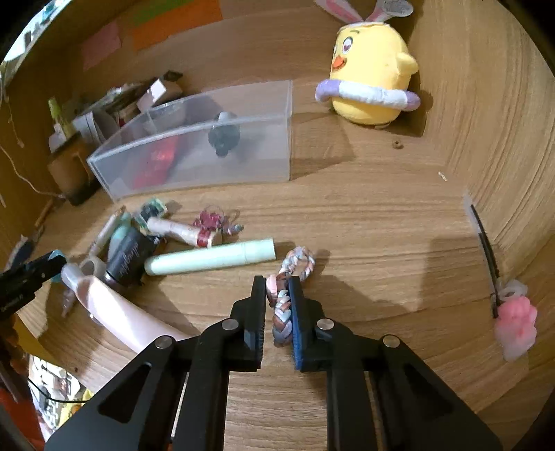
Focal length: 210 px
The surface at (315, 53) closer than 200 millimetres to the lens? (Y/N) N
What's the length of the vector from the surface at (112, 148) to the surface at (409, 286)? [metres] 0.375 metres
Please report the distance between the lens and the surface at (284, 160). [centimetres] 19.4 centimetres
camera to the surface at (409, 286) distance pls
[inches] 4.9 inches
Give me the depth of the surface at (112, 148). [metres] 0.226 metres
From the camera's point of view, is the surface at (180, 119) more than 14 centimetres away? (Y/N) Y
